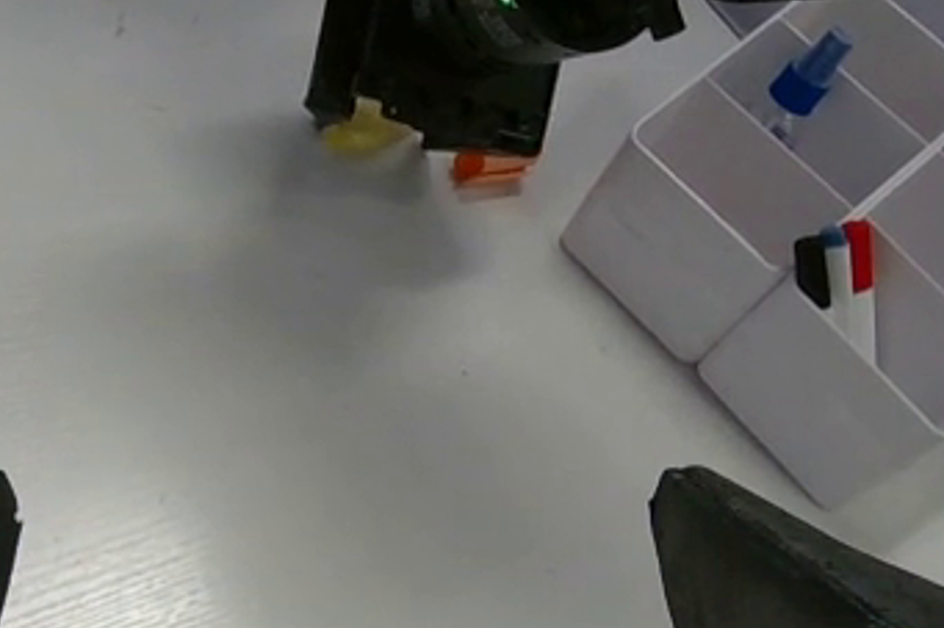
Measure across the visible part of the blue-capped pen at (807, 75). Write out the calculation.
Actual size ≈ 5.2 cm
Opposite edges: (772, 130), (838, 28)
Apparent size = √((838 - 772)² + (130 - 28)²) = 121 px
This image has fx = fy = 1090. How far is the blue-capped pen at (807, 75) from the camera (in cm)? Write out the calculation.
Distance = focal length · actual size / apparent size = 1090 · 5.2 / 121 = 46.8 cm
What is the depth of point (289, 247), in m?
0.453
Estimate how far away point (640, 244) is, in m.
0.496
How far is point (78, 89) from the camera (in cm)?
46.1
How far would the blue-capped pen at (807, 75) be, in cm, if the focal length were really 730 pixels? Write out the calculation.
Distance = focal length · actual size / apparent size = 730 · 5.2 / 121 = 31.4 cm
